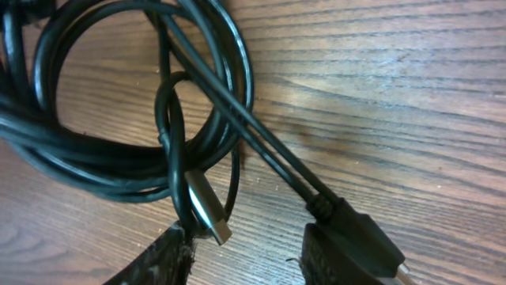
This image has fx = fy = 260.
Operator: Check whether the silver-tipped plug located at (208, 208) sits less than 0.04m away from the jaw tips.
Robot: yes
